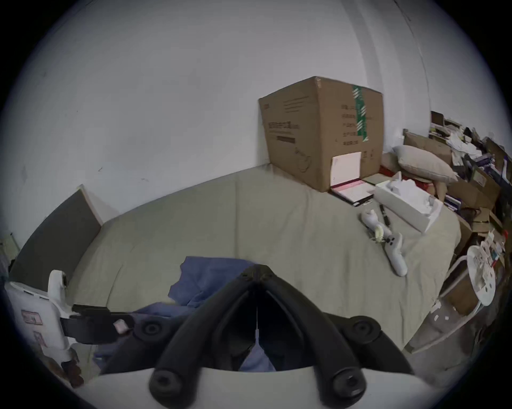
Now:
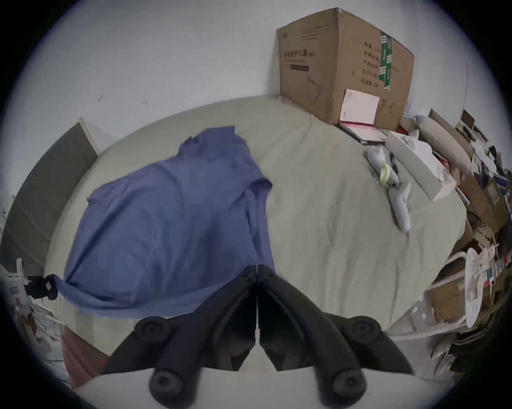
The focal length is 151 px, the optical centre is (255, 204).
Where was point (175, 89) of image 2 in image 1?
[173, 166]
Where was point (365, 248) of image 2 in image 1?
[373, 303]
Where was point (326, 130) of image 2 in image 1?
[322, 202]
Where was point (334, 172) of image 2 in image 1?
[337, 246]
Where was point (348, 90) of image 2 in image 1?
[334, 158]
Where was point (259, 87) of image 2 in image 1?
[250, 160]
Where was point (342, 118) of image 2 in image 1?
[332, 184]
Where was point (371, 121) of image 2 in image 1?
[357, 176]
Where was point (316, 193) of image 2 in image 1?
[327, 271]
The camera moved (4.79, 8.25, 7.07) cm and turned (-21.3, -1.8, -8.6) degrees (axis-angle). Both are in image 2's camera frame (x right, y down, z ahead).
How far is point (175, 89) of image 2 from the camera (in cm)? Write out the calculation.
Same point in image 1: (173, 166)
Lens distortion: too large to triangulate
Depth by eye ≈ 68.4 cm
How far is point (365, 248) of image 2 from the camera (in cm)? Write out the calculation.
Same point in image 1: (373, 303)
Lens distortion: too large to triangulate
Depth by eye ≈ 20.1 cm
